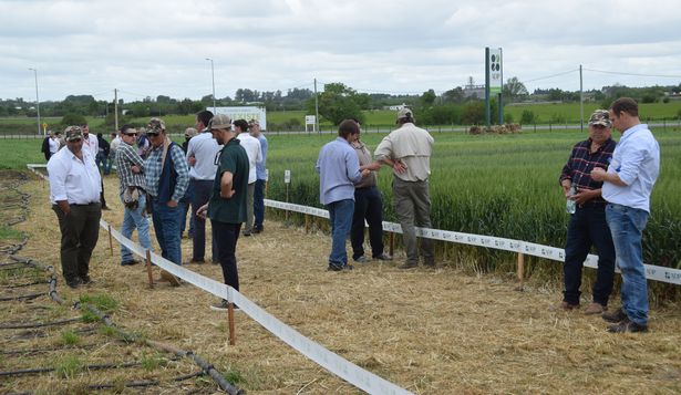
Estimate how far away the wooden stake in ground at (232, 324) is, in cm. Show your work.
Endpoints: (231, 302), (231, 345)
Actual span ≈ 34.2 cm
Apparent span = 345 - 302 = 43 px
Focal length ≈ 840 px
Depth = focal length * actual span / apparent span = 840 * 34.2 / 43 = 668.1 cm
